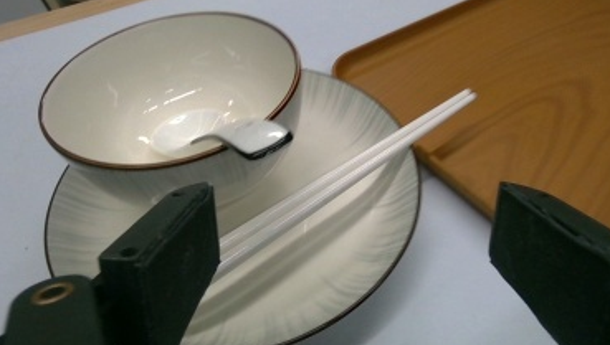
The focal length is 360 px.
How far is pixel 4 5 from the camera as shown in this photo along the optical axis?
1.05 m

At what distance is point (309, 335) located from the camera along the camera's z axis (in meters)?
0.13

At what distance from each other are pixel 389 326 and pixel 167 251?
11.9 cm

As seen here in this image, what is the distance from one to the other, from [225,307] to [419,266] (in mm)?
94

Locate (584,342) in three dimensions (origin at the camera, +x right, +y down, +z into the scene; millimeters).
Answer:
(52, 32, 64)

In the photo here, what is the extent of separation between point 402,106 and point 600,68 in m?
0.16

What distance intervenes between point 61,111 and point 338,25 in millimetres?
239

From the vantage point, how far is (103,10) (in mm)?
387

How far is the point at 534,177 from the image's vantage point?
20.1 cm

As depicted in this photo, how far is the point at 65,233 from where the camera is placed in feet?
0.55

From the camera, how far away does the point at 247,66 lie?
20.7cm

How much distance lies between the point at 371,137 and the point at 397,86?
2.87 inches

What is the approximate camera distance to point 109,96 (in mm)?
183

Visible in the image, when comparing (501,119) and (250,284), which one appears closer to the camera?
(250,284)

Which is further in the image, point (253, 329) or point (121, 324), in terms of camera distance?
point (253, 329)

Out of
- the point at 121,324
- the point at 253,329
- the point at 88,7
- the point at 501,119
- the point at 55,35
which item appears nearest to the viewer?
the point at 121,324

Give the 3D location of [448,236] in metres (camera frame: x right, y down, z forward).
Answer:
(0.075, 0.034, 0.183)

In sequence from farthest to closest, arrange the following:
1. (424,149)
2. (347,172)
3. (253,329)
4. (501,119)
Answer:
1. (501,119)
2. (424,149)
3. (347,172)
4. (253,329)

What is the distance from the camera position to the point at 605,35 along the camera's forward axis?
0.959 ft

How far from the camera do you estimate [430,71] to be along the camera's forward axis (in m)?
0.27

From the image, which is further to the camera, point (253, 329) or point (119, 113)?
point (119, 113)

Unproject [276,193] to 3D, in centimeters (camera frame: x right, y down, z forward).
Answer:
(-1.5, 1.2, 20.0)

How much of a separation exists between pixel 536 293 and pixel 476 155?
152 mm
